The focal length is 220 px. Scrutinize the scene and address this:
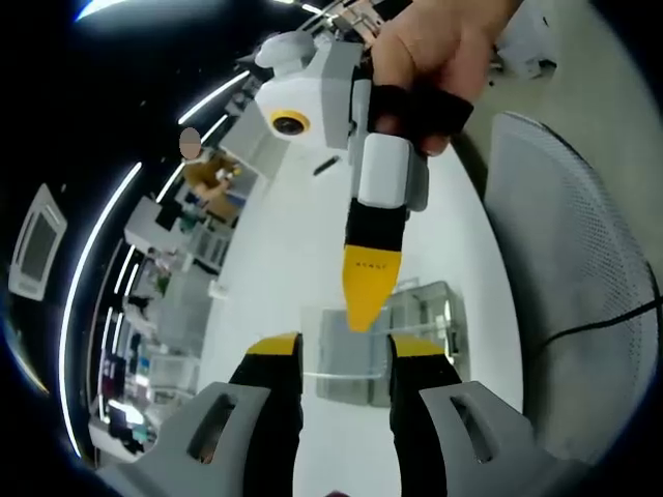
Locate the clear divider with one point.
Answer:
(334, 364)

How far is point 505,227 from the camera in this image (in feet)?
0.85

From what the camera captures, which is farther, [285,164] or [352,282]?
[285,164]

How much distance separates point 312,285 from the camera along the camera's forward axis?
0.50 m

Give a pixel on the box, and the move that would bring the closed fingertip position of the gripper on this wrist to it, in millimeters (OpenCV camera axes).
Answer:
[427, 309], offset (129, 48, 171)

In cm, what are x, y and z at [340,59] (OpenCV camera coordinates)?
(-0.1, -10.5, 9.4)

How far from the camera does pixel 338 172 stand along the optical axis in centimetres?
66.9

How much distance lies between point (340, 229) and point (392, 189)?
431 millimetres

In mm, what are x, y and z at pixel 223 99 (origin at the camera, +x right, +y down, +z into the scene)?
(-2807, -3379, 3879)

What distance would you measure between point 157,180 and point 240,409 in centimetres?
573.9

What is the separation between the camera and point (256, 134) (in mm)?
1133

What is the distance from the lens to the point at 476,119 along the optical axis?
1317 mm

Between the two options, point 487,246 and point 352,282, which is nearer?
point 352,282

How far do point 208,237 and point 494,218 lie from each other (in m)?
3.00

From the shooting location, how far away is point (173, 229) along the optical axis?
3.15m

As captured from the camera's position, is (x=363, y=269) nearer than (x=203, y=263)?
Yes

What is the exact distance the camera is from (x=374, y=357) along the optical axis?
28.0cm

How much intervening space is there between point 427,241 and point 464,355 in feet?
0.64

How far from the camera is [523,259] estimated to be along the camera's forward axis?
222 mm
